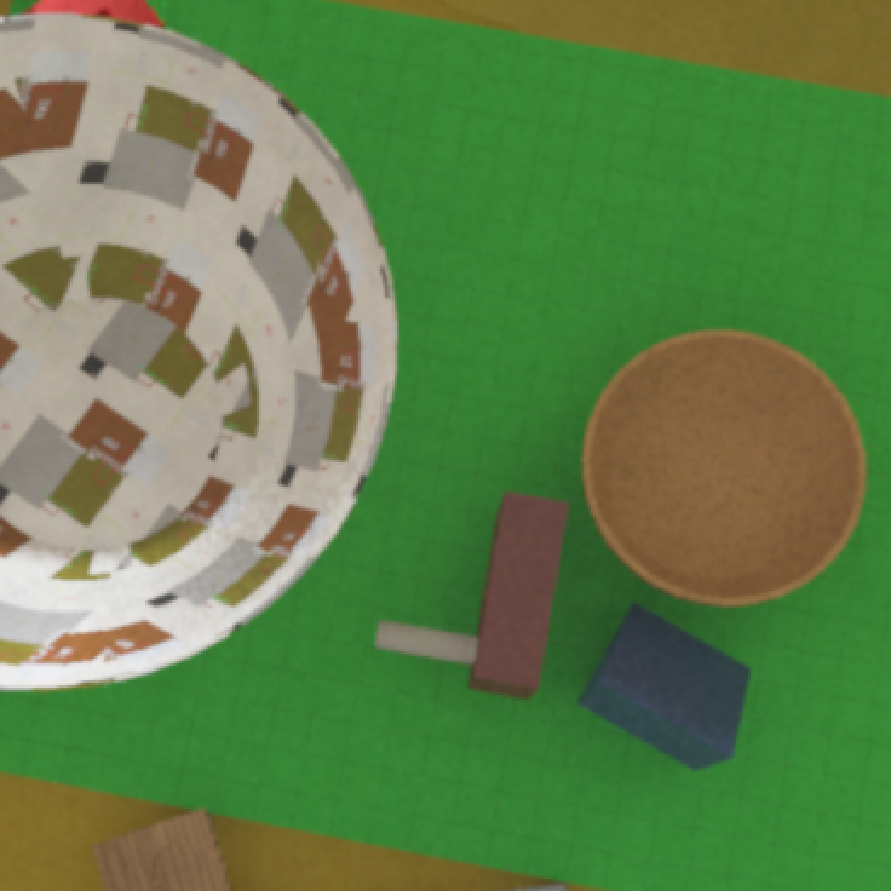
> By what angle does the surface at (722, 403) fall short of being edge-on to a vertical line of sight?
90 degrees
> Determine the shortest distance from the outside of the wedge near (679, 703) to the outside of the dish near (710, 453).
0.6 inches
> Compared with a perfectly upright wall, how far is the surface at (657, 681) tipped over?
33 degrees
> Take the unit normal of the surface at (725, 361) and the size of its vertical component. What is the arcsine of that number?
26 degrees
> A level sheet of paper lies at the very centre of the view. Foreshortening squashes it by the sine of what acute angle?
76 degrees
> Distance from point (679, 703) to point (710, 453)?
4.8 inches
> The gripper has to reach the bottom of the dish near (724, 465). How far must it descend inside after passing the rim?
1.1 inches
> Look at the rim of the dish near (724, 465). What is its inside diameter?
4.1 inches
